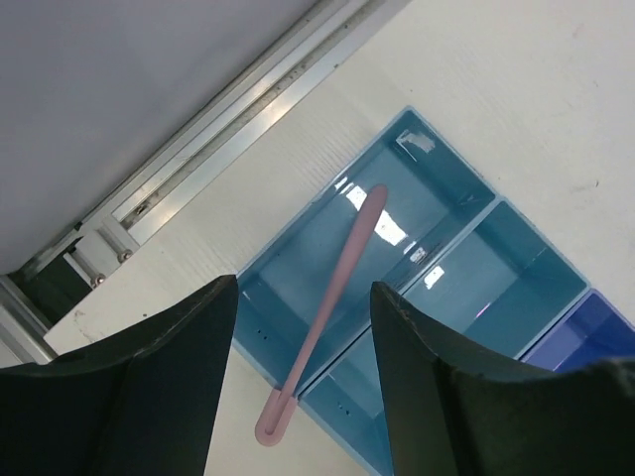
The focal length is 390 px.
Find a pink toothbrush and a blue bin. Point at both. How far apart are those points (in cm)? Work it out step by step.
Pink toothbrush: pixel (281, 404), depth ≈ 20.8 cm
Blue bin: pixel (591, 332), depth ≈ 27.2 cm
Difference across the image ≈ 21.5 cm
Depth difference = 27.2 − 20.8 = 6.4 cm
Total distance = √(difference across the image² + depth difference²) = √(21.5² + 6.4²) = 22.4 cm
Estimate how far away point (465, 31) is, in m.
0.285
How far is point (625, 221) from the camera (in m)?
0.289
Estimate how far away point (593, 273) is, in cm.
29.1
